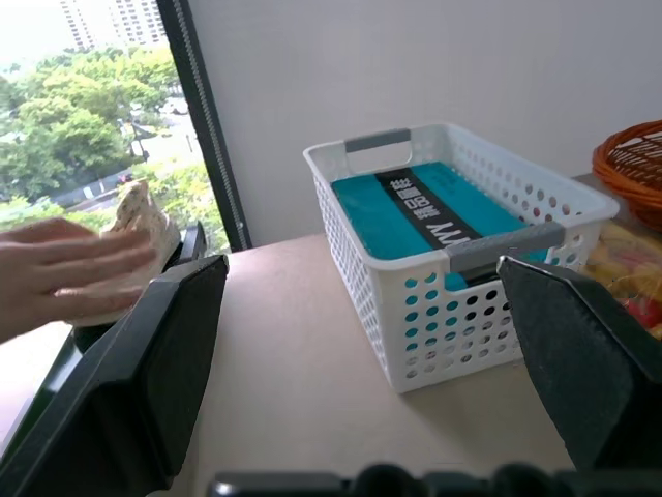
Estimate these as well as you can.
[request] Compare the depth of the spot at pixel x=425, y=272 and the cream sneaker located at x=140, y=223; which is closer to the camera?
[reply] The spot at pixel x=425, y=272.
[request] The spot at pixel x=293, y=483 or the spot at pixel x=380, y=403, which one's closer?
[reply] The nearer one is the spot at pixel x=293, y=483.
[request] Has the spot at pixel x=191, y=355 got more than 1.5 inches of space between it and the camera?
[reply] Yes.
